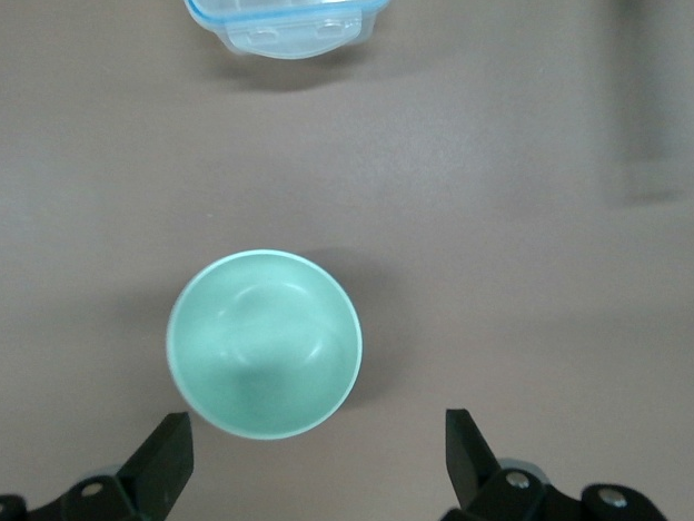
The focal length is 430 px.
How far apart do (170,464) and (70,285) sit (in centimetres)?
27.1

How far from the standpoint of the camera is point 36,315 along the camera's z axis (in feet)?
1.12

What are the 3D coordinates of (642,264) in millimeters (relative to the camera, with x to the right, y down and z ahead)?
(235, 3, 340)

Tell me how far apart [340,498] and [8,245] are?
33.7cm

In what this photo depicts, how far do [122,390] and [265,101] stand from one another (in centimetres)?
25.8

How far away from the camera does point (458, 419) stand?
137mm

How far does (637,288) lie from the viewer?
1.120ft

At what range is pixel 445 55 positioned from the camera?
1.065 ft

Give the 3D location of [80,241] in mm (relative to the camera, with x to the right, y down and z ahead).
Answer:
(-210, -15, 337)

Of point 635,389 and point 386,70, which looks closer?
point 386,70

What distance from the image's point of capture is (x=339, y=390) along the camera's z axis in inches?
12.44

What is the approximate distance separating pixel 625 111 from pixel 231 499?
0.44m

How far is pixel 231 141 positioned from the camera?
332 millimetres

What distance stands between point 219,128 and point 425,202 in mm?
169

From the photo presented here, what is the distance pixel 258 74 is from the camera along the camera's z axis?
326mm

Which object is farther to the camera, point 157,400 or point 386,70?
point 157,400

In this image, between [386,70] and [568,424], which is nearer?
[386,70]

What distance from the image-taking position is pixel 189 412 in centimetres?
34.9

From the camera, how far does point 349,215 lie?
338 mm

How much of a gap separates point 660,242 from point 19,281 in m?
0.51

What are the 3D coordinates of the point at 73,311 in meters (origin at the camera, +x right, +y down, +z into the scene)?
(-0.219, 0.041, 0.343)
